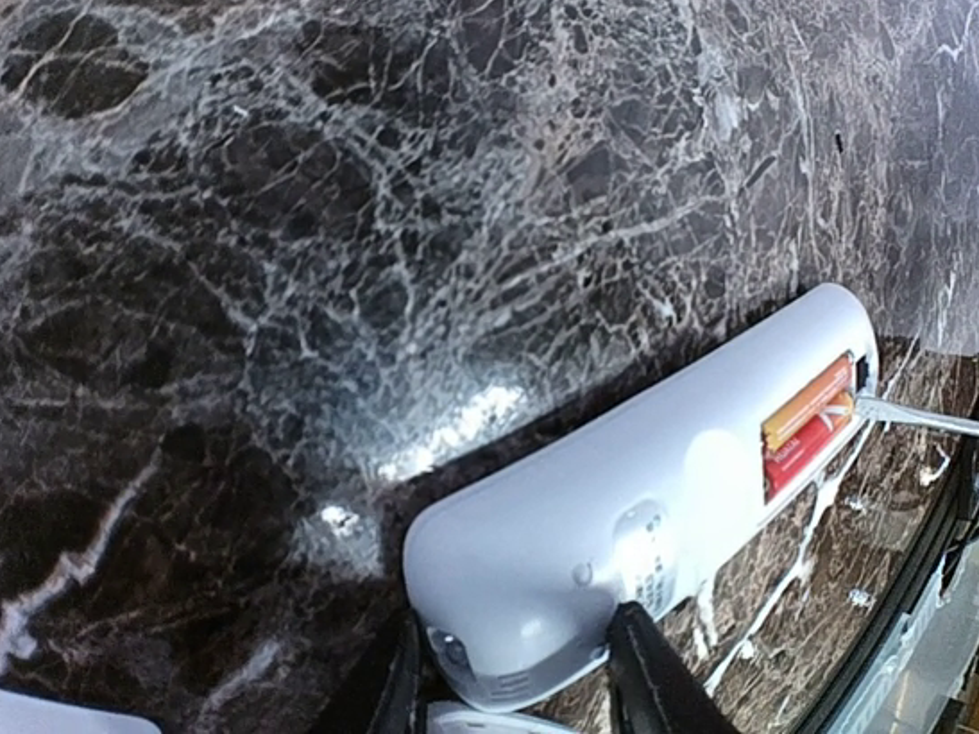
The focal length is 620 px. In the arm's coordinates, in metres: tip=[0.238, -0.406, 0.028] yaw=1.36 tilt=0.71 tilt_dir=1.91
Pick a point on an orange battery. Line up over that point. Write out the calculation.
Orange battery: at (834, 380)
Where the gripper would land: (518, 632)
Offset right in the image: about 0.093 m
Offset up in the image: about 0.031 m
Image right, in the arm's axes = (cos(yaw), sin(yaw)) = (cos(1.36), sin(1.36)) = (0.209, 0.978)
Image up, in the arm's axes = (-sin(yaw), cos(yaw)) = (-0.978, 0.209)
Move = offset right * image right + offset up * image up = 0.093 * (0.209, 0.978) + 0.031 * (-0.978, 0.209) = (-0.011, 0.097) m
Goal = tip + move = (0.238, -0.406) + (-0.011, 0.097) = (0.227, -0.309) m
Length of the move = sqrt((-0.011)^2 + 0.097^2) = 0.098 m
Lined up to begin with (within 0.02 m)? 0.098 >= 0.02, so no
